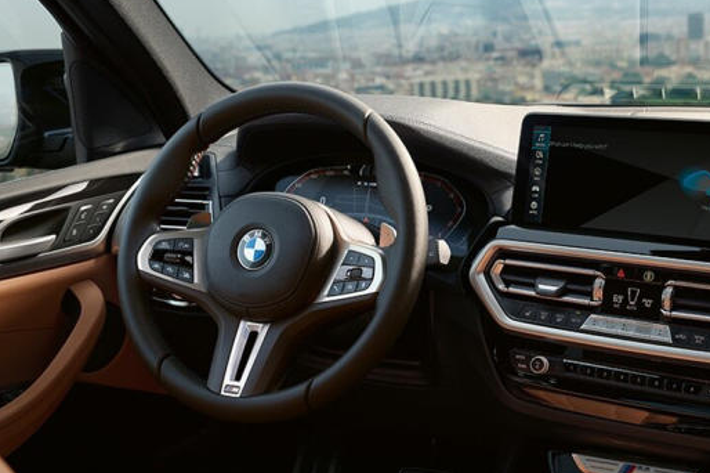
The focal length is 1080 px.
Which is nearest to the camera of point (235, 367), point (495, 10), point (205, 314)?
point (235, 367)

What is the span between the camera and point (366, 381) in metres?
2.73

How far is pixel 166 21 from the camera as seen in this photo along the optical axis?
3251 mm

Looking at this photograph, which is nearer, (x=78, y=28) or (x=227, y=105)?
(x=227, y=105)

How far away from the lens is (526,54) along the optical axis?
3.22 m

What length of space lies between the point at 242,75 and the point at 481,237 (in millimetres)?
1159

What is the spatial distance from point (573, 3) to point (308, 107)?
1.19 meters

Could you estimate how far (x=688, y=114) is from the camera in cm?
268

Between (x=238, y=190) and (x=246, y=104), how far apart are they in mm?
548

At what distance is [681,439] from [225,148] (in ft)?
4.71

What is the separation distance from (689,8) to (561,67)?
402mm

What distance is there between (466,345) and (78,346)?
3.24 ft

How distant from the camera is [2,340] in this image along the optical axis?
269 centimetres

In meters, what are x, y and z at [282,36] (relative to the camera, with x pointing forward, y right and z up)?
(3.38, -0.22, 0.62)

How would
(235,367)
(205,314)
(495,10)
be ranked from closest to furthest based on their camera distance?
(235,367) < (205,314) < (495,10)

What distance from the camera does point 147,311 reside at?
7.94ft

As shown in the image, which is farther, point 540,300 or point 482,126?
point 482,126

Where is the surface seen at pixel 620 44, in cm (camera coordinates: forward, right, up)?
(305, 76, 55)

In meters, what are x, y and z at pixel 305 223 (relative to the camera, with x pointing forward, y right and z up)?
(2.29, -0.10, 0.03)

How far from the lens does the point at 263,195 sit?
2.39 meters

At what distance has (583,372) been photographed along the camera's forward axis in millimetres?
2400

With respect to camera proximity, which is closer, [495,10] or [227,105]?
[227,105]

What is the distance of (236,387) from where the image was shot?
2261mm
